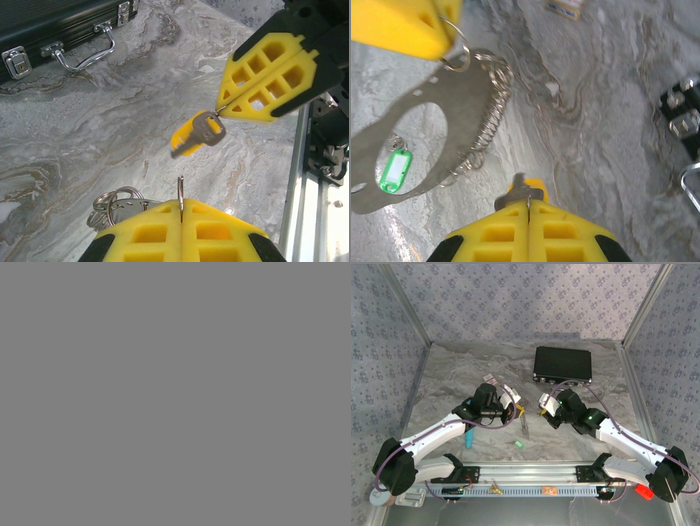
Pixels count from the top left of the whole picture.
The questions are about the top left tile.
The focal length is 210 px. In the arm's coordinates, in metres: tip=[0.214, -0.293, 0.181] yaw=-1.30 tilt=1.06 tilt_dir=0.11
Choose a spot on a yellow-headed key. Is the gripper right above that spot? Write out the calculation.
Yellow-headed key: at (196, 134)
Where the gripper would land: (137, 248)
Offset right in the picture ~ 0.023 m
Offset up in the picture ~ 0.065 m
Picture right, in the arm's axes = (cos(yaw), sin(yaw)) = (cos(-1.30), sin(-1.30)) = (0.267, -0.964)
Picture up, in the arm's axes = (-sin(yaw), cos(yaw)) = (0.964, 0.267)
Move = offset right * picture right + offset up * picture up = 0.023 * (0.267, -0.964) + 0.065 * (0.964, 0.267) = (0.069, -0.005) m
Goal = tip + move = (0.214, -0.293) + (0.069, -0.005) = (0.283, -0.298) m
Length of the move = sqrt(0.069**2 + (-0.005)**2) = 0.069 m
Lined up (within 0.02 m)? 0.069 >= 0.02, so no
